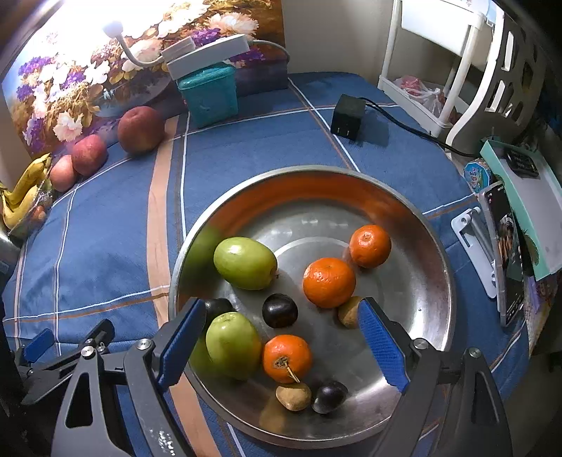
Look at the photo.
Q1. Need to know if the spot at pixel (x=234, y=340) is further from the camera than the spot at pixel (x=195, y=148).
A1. No.

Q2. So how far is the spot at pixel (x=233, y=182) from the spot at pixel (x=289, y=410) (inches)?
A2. Around 8.8 in.

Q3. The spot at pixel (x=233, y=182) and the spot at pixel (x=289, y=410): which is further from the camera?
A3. The spot at pixel (x=233, y=182), by depth.

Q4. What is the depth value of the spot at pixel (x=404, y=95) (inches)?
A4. 13.0 in.

